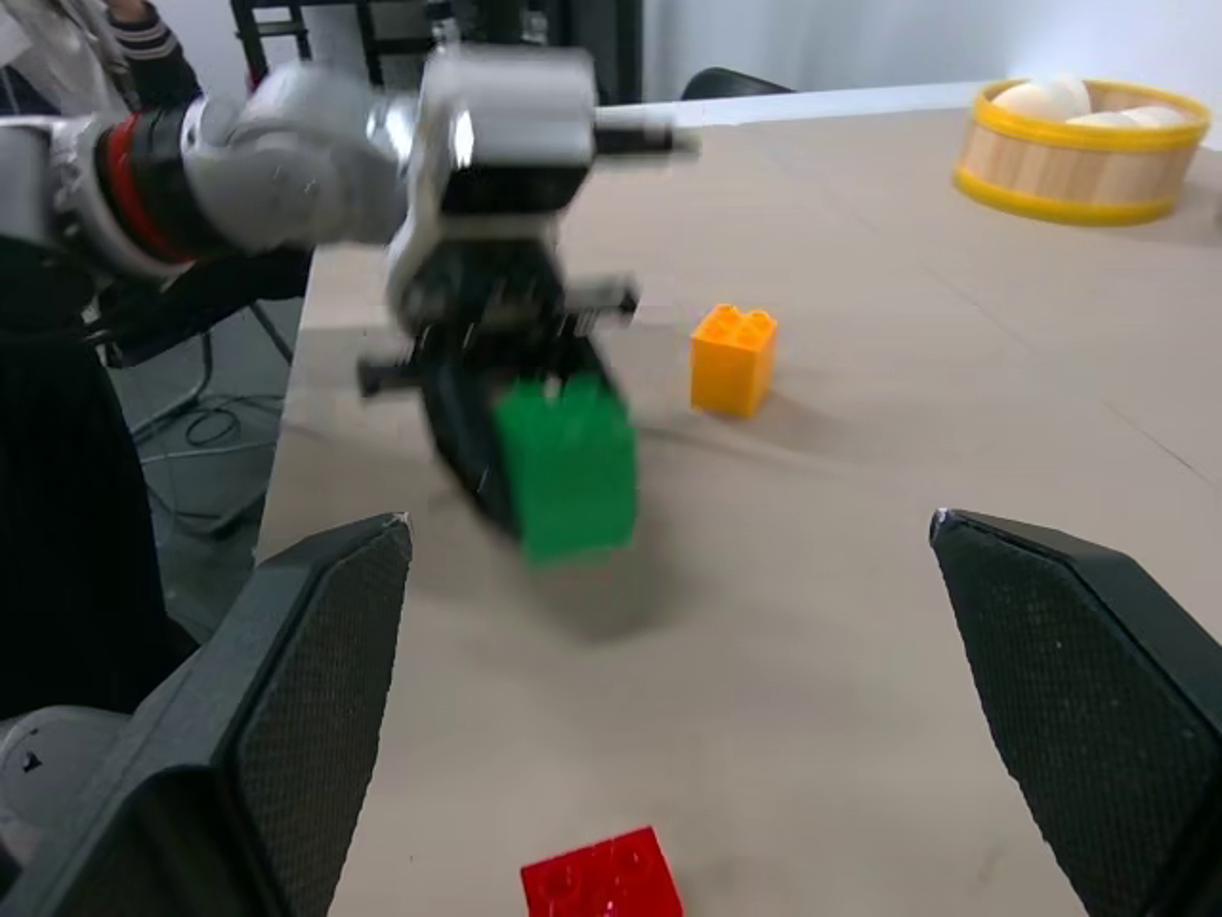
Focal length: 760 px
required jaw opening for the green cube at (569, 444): 4 cm
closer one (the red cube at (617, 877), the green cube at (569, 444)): The red cube
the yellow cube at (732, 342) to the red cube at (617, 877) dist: 22 cm
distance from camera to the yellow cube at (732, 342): 32 cm
